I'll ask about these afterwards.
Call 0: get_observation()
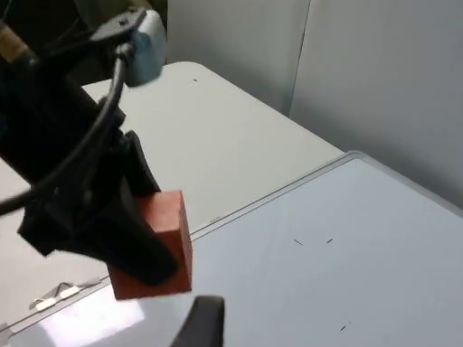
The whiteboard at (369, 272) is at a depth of 664 mm.
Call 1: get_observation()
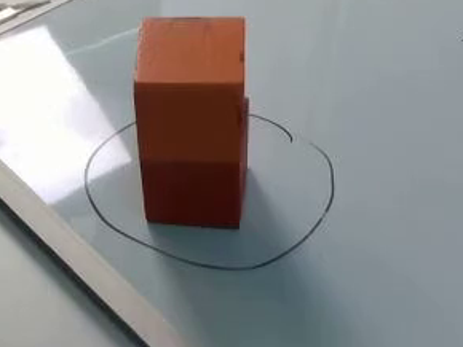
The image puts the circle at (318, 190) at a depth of 532 mm.
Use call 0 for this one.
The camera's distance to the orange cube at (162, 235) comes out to 332 mm.
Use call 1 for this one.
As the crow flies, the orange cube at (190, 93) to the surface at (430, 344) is 163 mm.
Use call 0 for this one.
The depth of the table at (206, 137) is 892 mm.
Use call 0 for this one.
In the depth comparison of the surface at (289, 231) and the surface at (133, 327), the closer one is the surface at (133, 327).
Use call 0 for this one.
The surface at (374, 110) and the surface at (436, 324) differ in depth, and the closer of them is the surface at (436, 324).
